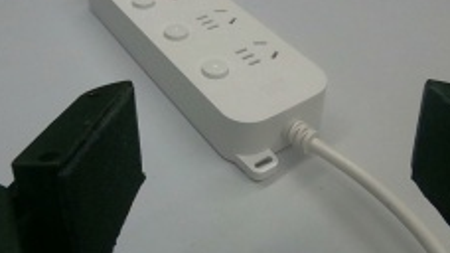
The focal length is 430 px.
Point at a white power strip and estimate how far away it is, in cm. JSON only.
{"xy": [241, 84], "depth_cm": 23.0}
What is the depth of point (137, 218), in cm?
20.4
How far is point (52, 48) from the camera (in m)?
0.294
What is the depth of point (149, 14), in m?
0.272
